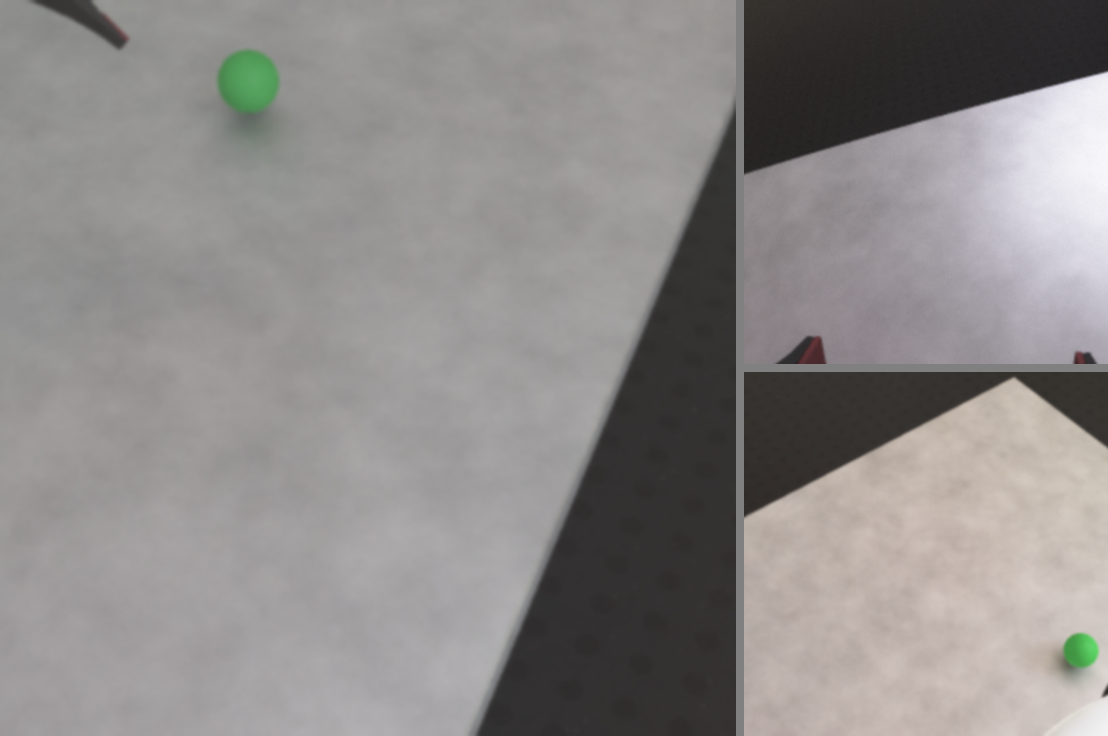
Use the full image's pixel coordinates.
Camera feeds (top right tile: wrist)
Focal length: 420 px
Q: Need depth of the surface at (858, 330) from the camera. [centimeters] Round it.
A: 29
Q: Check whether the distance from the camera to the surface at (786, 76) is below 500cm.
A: Yes
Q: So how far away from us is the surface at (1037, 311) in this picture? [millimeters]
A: 265
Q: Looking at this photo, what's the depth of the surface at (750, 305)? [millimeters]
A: 335
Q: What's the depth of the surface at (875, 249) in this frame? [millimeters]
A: 337
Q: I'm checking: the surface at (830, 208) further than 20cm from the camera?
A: Yes
